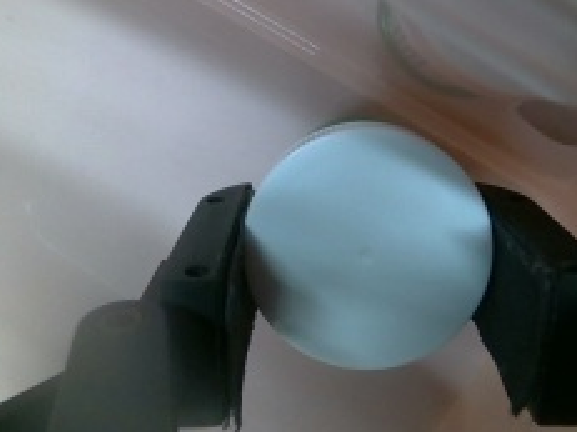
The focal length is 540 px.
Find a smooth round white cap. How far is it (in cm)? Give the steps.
Location: (368, 230)
Edge pixels: (282, 162), (453, 333)
Apparent size = √((453 - 282)² + (333 - 162)²) = 242 px
Actual size ≈ 3.6 cm
Distance from the camera = focal length × actual size / apparent size = 540 × 3.6 / 242 = 8.0 cm
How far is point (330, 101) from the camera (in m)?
0.147
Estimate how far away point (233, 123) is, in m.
0.151
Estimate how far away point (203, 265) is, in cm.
7.4
